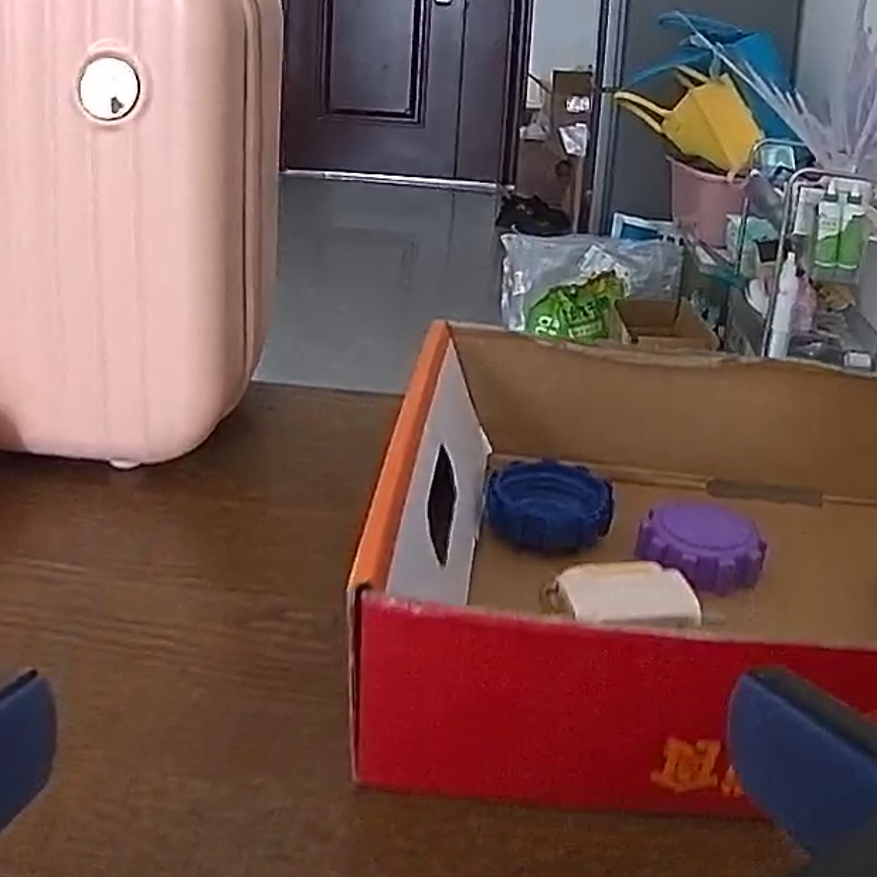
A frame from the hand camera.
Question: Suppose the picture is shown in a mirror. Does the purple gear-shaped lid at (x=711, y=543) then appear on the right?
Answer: no

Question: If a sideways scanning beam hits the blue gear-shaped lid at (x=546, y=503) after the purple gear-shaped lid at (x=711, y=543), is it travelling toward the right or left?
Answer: left

